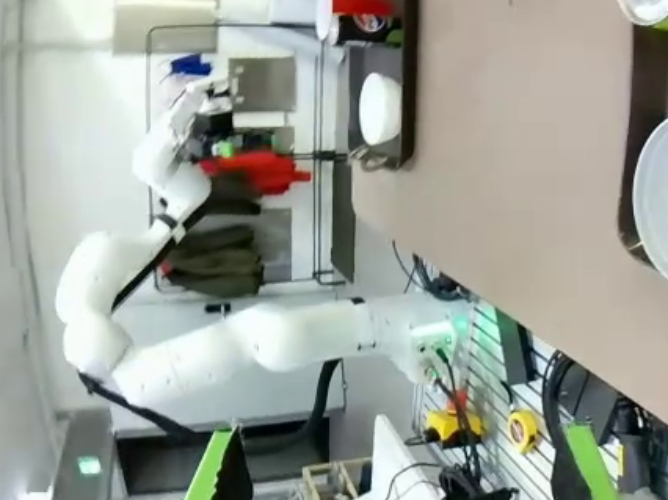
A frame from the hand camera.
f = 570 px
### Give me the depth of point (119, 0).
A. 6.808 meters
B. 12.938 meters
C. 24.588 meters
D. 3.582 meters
D.

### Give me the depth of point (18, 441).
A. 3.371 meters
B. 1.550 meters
A.

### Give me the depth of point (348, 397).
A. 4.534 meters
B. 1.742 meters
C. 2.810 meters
A.

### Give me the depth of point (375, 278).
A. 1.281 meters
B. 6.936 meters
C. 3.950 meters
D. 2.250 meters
C.

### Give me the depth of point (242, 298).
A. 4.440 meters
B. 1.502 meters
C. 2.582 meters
A.

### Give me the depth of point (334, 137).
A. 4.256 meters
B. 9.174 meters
A.

